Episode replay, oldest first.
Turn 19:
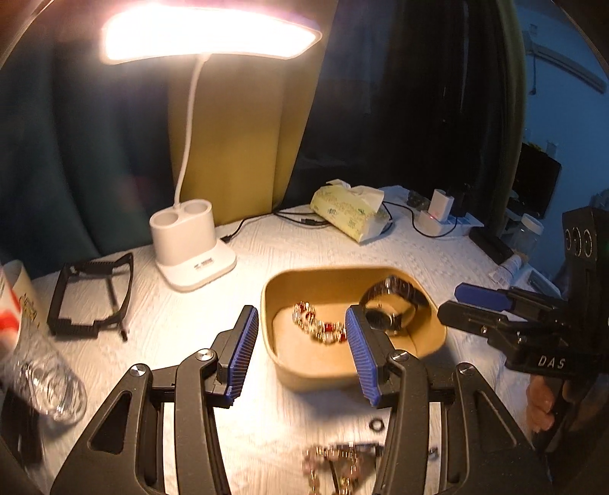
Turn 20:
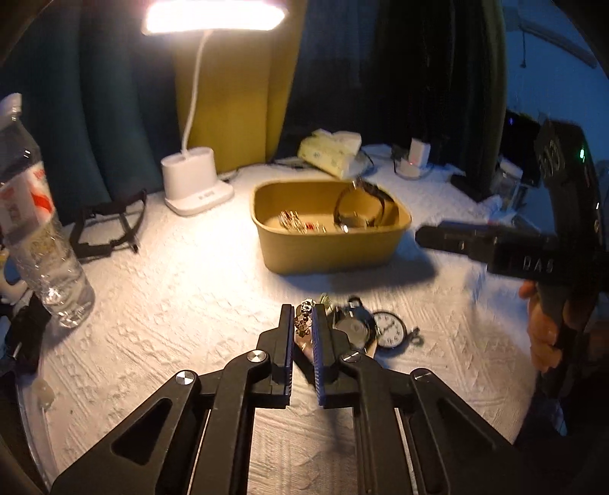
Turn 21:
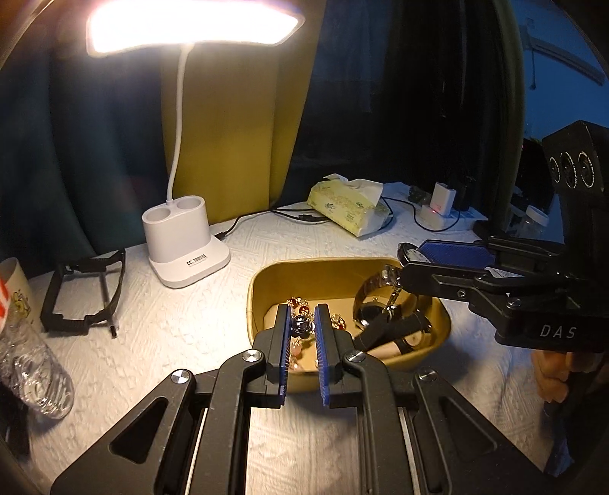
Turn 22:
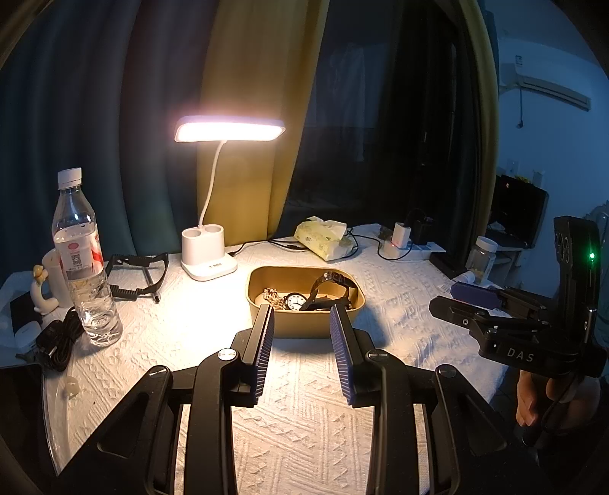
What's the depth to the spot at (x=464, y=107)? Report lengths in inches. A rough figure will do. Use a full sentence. Looking through the camera, the spot at (x=464, y=107) is about 30 inches away.
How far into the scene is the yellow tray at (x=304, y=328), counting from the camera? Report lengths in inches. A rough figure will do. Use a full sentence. The camera sees the yellow tray at (x=304, y=328) at a depth of 12 inches.
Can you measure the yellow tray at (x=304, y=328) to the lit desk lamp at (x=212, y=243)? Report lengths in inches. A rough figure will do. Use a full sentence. The yellow tray at (x=304, y=328) and the lit desk lamp at (x=212, y=243) sit about 10 inches from each other.
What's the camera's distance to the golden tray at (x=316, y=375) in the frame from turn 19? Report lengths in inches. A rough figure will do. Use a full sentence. Seen from the camera, the golden tray at (x=316, y=375) in the frame from turn 19 lies at a depth of 5 inches.
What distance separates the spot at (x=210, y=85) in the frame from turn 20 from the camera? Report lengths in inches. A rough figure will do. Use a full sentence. The camera is separated from the spot at (x=210, y=85) in the frame from turn 20 by 12 inches.
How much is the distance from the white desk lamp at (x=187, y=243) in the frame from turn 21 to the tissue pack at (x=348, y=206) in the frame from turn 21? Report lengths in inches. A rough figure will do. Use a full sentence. The white desk lamp at (x=187, y=243) in the frame from turn 21 and the tissue pack at (x=348, y=206) in the frame from turn 21 are 9 inches apart.
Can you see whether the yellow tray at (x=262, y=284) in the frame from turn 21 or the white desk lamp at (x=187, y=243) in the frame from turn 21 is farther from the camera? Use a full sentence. For the yellow tray at (x=262, y=284) in the frame from turn 21 versus the white desk lamp at (x=187, y=243) in the frame from turn 21, the deeper object is the white desk lamp.
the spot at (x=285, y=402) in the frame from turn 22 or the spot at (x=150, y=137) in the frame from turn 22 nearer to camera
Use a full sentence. Depth-wise, of the spot at (x=285, y=402) in the frame from turn 22 and the spot at (x=150, y=137) in the frame from turn 22, the nearer is the spot at (x=285, y=402) in the frame from turn 22.
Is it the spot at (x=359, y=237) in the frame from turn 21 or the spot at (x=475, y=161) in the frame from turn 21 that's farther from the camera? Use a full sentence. Depth comparison of the spot at (x=359, y=237) in the frame from turn 21 and the spot at (x=475, y=161) in the frame from turn 21: the farther is the spot at (x=475, y=161) in the frame from turn 21.
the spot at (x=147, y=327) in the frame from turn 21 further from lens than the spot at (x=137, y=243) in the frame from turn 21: No
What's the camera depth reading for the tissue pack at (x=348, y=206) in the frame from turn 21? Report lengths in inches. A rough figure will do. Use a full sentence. The picture puts the tissue pack at (x=348, y=206) in the frame from turn 21 at a depth of 14 inches.
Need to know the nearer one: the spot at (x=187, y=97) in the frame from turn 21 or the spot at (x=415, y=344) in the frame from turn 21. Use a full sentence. Comparing the spot at (x=187, y=97) in the frame from turn 21 with the spot at (x=415, y=344) in the frame from turn 21, the nearer to the camera is the spot at (x=415, y=344) in the frame from turn 21.
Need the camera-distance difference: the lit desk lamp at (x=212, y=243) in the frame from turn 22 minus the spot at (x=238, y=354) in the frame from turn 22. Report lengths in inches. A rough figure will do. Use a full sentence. Taking the spot at (x=238, y=354) in the frame from turn 22 as the reference, the lit desk lamp at (x=212, y=243) in the frame from turn 22 is farther away by 14 inches.
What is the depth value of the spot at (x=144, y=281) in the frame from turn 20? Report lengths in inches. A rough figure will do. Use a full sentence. Measured from the camera, the spot at (x=144, y=281) in the frame from turn 20 is 8 inches away.
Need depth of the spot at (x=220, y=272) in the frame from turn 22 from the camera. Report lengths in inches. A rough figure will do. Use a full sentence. Seen from the camera, the spot at (x=220, y=272) in the frame from turn 22 lies at a depth of 17 inches.
